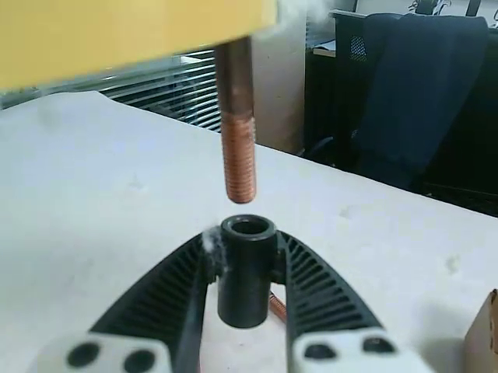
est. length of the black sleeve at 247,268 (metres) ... 0.04
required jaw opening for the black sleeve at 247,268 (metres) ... 0.02
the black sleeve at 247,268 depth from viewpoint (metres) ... 0.12
